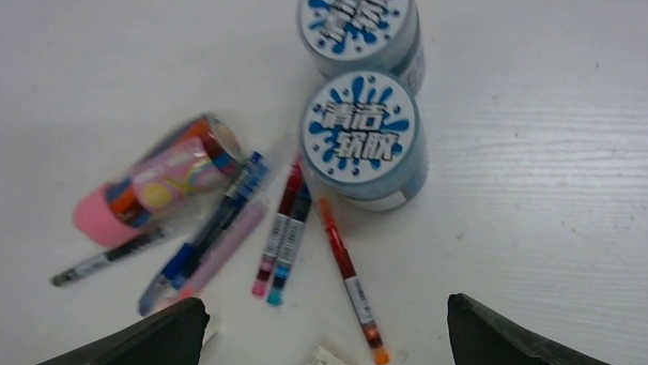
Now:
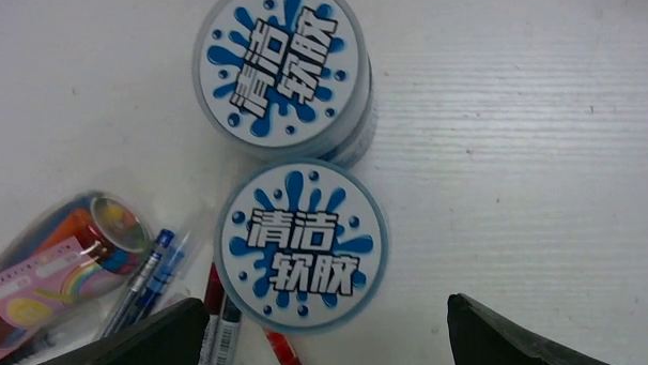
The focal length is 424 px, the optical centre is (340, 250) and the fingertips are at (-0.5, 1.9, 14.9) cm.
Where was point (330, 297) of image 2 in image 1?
[376, 161]
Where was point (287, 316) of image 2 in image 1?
[343, 175]
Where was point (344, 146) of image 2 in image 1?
[397, 72]
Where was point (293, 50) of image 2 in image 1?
out of view
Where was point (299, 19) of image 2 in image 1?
out of view
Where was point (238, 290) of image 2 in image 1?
[311, 157]
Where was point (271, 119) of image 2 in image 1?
[346, 42]
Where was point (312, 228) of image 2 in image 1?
[367, 114]
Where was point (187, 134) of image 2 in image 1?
[282, 81]
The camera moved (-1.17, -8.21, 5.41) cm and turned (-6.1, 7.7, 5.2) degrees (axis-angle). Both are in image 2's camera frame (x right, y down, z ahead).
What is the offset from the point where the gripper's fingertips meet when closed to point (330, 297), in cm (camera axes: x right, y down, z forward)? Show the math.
Same point in image 1: (376, 161)
Lens distortion: small
Corrected for the turn = (376, 161) rotated by (6.1, -7.7, -5.2) degrees = (309, 112)
Shift in y = 112 - 297 = -185 px
Pixels from centre = 112 - 250 = -138 px
Depth = (focal length × move down - pixels from centre × move ahead) / shift = (424 × (-8.21) - (-138) × 5.41) / (-185) = (-3481.04 - (-746.58)) / (-185) = -2734.46 / (-185) = 14.8 cm
Right of the camera = (x - centre x) × depth / focal length = (330 - 340) × 14.8 / 424 = -0.3 cm
Down from the camera = (y - centre y) × depth / focal length = (297 - 250) × 14.8 / 424 = 1.6 cm
Offset = (right, down, depth) - fingertips = (-0.3, 1.6, 14.8) - (-0.5, 1.9, 14.9) = (0.2, -0.3, -0.1) cm
Between the fingers? yes
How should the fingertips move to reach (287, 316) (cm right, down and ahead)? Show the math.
Same point in image 1: (343, 175)
Lens distortion: small
Corrected for the turn = (343, 175) rotated by (6.1, -7.7, -5.2) degrees = (276, 129)
Shift in y = 129 - 316 = -187 px
Pixels from centre = 129 - 250 = -121 px
Depth = (focal length × move down - pixels from centre × move ahead) / shift = (424 × (-8.21) - (-121) × 5.41) / (-187) = (-3481.04 - (-654.61)) / (-187) = -2826.43 / (-187) = 15.1 cm
Right of the camera = (x - centre x) × depth / focal length = (287 - 340) × 15.1 / 424 = -1.9 cm
Down from the camera = (y - centre y) × depth / focal length = (316 - 250) × 15.1 / 424 = 2.4 cm
Offset = (right, down, depth) - fingertips = (-1.9, 2.4, 15.1) - (-0.5, 1.9, 14.9) = (-1.4, 0.5, 0.2) cm
Between the fingers? yes
